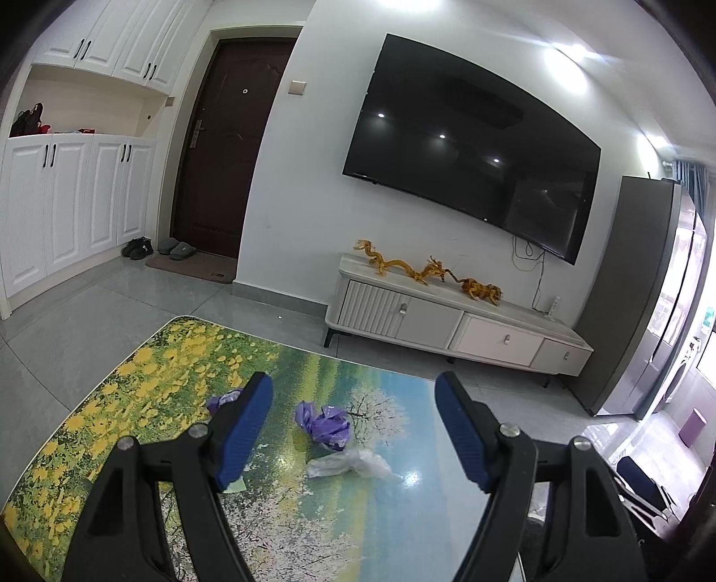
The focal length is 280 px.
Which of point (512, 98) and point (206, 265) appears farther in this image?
point (206, 265)

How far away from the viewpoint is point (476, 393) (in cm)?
129.9

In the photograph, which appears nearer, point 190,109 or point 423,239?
point 423,239

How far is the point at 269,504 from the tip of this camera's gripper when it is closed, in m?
0.214

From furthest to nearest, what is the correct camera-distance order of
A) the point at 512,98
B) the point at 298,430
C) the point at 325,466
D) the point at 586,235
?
the point at 586,235, the point at 512,98, the point at 298,430, the point at 325,466

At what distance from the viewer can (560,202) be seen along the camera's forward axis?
1.245 meters

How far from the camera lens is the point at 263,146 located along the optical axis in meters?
1.270

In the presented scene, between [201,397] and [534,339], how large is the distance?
1630 mm

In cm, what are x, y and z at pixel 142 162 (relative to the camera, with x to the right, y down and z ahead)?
(-165.9, -109.3, 146.4)

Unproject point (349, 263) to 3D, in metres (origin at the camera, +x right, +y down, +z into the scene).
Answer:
(-0.023, -0.189, 1.337)

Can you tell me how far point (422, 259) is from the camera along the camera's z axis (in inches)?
58.26

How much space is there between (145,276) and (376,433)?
72.31 inches

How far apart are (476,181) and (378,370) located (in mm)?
1225

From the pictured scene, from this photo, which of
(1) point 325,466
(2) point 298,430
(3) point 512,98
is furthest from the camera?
(3) point 512,98

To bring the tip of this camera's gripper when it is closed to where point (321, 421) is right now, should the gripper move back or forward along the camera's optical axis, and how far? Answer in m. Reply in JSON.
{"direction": "forward", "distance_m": 0.164}

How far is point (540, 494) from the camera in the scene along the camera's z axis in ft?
2.325

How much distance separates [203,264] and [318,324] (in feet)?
3.551

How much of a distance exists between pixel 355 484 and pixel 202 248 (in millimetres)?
2361

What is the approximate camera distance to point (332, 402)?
39.1 cm

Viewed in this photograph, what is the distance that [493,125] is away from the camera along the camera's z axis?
110.7 cm

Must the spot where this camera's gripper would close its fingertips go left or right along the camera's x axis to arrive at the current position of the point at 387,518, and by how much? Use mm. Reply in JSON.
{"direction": "right", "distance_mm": 37}

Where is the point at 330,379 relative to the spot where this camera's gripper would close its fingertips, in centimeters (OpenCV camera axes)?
(-4.0, 9.4, 30.8)

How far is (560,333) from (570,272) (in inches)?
19.42

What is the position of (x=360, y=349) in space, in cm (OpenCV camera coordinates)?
(3.1, 25.0, 141.5)

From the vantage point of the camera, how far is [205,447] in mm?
66

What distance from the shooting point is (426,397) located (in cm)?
45.4

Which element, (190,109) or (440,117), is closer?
(440,117)
